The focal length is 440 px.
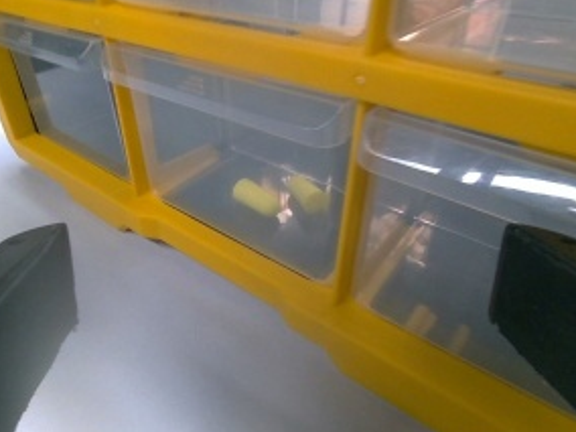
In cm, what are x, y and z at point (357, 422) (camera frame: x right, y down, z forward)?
(2.4, 7.3, 16.0)

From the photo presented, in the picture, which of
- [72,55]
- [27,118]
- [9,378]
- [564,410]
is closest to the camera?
[9,378]

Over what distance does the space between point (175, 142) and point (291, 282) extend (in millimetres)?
81

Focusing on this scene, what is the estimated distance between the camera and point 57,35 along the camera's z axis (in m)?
0.195

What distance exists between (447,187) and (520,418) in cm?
7.8

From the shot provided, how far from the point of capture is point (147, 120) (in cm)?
20.1

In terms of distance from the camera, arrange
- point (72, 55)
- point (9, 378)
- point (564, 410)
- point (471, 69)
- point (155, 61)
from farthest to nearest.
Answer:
point (72, 55), point (155, 61), point (564, 410), point (471, 69), point (9, 378)

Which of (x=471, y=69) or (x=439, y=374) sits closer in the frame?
(x=471, y=69)

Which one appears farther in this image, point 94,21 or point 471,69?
point 94,21

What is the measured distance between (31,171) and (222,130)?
191 millimetres

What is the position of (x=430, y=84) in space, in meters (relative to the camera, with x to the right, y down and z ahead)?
(0.034, -0.031, 0.108)

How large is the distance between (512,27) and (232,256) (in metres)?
0.132

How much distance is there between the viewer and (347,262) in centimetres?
16.1

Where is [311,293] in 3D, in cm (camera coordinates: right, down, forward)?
(0.9, 3.0, 17.7)

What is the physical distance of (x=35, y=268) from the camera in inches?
2.92

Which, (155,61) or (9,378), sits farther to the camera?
(155,61)

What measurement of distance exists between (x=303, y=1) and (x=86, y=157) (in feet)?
0.589

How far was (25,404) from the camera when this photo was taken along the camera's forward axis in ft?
0.234

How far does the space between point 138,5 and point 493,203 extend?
143mm

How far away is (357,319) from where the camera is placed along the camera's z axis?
16.7 cm

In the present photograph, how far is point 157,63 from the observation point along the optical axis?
0.165 m

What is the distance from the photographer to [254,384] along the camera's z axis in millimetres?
170

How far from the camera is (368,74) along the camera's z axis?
0.116 m
